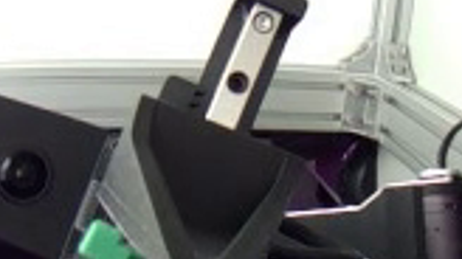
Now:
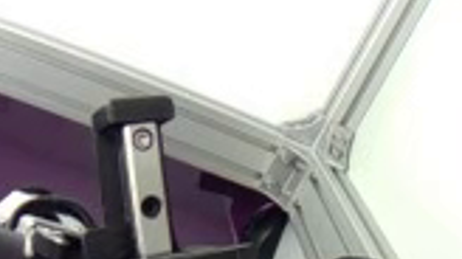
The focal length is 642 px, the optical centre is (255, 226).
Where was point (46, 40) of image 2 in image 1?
[95, 65]
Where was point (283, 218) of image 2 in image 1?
[373, 148]
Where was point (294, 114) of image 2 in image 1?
[347, 50]
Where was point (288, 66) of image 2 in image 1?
[324, 8]
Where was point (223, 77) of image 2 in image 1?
hidden
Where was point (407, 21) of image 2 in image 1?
out of view
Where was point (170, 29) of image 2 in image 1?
[204, 14]
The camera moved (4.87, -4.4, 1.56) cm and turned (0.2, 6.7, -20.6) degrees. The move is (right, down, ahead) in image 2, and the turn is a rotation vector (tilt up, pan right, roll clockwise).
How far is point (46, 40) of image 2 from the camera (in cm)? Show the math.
In image 1: (95, 65)
Lens distortion: too large to triangulate
Depth ≈ 69.2 cm
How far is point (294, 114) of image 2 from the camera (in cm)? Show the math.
In image 1: (347, 50)
Lens distortion: too large to triangulate
Depth ≈ 80.7 cm
